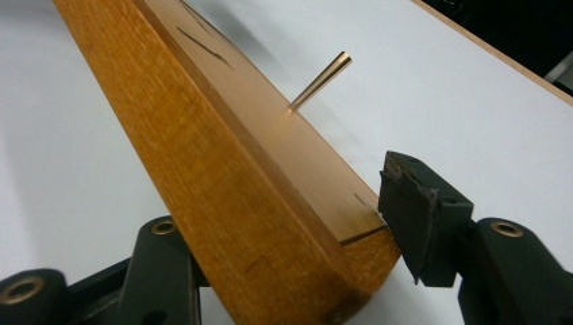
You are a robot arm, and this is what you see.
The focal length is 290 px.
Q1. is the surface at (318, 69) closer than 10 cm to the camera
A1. No.

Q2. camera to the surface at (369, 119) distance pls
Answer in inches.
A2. About 8.4 in.

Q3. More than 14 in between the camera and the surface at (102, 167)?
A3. No.

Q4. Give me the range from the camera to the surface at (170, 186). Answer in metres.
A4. About 0.062 m.

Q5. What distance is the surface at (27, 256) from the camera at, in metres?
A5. About 0.112 m.

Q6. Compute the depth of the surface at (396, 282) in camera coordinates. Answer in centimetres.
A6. About 14.0 cm.

